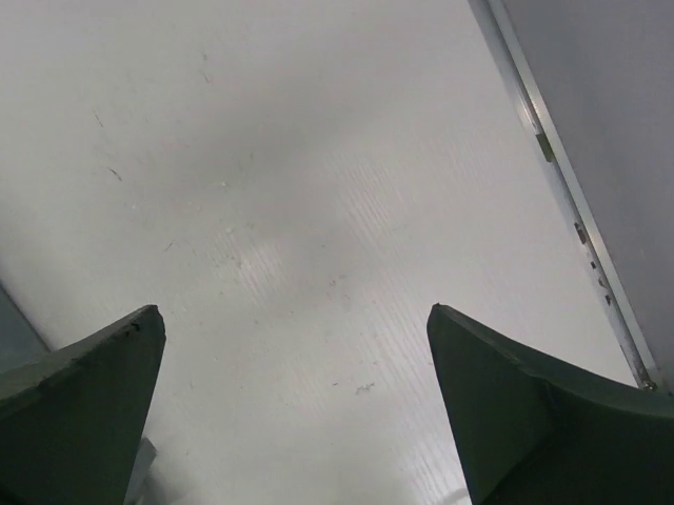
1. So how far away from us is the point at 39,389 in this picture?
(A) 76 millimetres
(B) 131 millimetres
(A) 76 millimetres
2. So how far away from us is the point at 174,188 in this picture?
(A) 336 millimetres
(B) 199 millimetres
(A) 336 millimetres
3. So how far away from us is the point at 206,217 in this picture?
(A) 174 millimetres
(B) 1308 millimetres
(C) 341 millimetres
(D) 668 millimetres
(C) 341 millimetres
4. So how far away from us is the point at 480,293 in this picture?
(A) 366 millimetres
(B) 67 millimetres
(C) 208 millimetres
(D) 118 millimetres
(A) 366 millimetres
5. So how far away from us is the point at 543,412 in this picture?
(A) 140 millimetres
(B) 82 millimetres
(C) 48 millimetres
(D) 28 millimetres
(B) 82 millimetres
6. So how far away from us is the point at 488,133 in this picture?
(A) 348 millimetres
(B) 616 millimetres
(A) 348 millimetres
